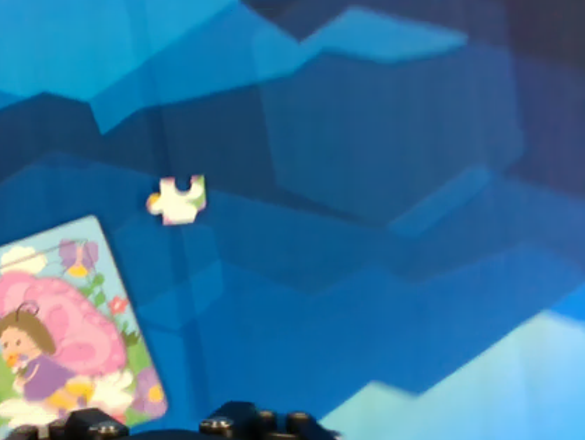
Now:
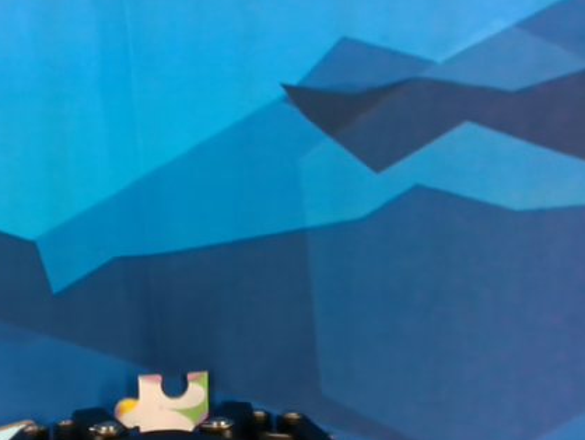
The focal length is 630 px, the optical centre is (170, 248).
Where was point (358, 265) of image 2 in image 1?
[293, 102]
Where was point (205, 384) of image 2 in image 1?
[201, 186]
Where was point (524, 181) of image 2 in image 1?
[390, 41]
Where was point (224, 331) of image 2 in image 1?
[211, 151]
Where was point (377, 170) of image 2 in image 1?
[298, 41]
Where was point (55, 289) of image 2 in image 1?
[102, 132]
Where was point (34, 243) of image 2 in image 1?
[88, 103]
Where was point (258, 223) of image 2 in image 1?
[228, 80]
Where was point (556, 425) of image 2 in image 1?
[425, 197]
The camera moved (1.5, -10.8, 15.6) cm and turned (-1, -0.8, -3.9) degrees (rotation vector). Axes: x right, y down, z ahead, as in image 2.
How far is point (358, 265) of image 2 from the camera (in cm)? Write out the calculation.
Match in image 1: (293, 102)
Lens distortion: small
With the camera's turn undone = (293, 102) rotated by (1, 0.8, 3.9) degrees = (313, 99)
Parallax in y = 99 − 265 = -166 px
Pixels from centre = 99 − 248 = -149 px
Depth = (focal length × move down − pixels from centre × move ahead) ÷ parallax = (630 × (-10.8) − (-149) × 15.6) ÷ (-166) = (-6804 − (-2324.4)) ÷ (-166) = -4479.6 ÷ (-166) = 27.0 cm
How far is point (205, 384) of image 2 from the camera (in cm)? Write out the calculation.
Match in image 1: (201, 186)
Lens distortion: small
With the camera's turn undone = (201, 186) rotated by (1, 0.8, 3.9) degrees = (214, 177)
Parallax in y = 177 − 384 = -207 px
Pixels from centre = 177 − 248 = -71 px
Depth = (focal length × move down − pixels from centre × move ahead) ÷ parallax = (630 × (-10.8) − (-71) × 15.6) ÷ (-207) = (-6804 − (-1107.6)) ÷ (-207) = -5696.4 ÷ (-207) = 27.5 cm
